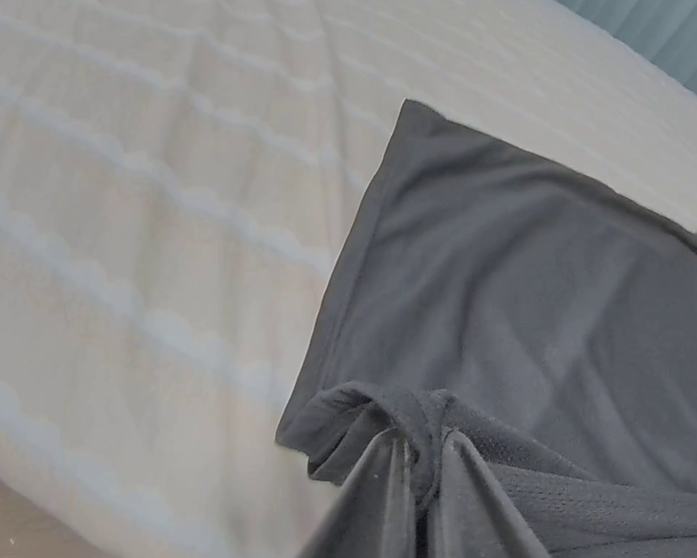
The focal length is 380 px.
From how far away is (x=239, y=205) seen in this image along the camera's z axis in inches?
9.25

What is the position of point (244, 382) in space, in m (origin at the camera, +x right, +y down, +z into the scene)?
(-0.051, 0.050, 0.183)

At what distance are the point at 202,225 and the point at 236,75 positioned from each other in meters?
0.163

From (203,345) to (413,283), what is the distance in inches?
4.80

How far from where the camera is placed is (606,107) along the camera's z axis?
497mm

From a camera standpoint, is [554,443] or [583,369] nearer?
[554,443]

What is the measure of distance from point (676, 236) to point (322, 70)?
1.409 feet

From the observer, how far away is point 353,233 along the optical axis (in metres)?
0.240

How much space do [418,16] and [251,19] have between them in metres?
0.264

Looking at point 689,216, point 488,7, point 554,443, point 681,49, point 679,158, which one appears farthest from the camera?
point 681,49

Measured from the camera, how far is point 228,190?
0.784ft

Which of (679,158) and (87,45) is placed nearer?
(87,45)

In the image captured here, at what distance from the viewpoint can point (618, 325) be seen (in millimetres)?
245

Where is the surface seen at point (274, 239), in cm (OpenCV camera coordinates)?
(-4.5, -2.4, 22.9)

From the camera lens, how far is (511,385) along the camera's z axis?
0.206 meters

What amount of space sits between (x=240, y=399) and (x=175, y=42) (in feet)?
1.050

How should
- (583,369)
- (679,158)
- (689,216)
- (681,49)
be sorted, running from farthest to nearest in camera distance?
(681,49) > (679,158) > (689,216) > (583,369)

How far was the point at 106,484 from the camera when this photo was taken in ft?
0.478

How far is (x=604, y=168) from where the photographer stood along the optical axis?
1.248 ft

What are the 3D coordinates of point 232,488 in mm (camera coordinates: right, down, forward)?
(-53, 92, 158)

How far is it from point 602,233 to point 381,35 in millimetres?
345

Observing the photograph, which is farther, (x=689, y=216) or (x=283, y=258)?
(x=689, y=216)

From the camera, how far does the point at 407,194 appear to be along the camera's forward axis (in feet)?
0.875
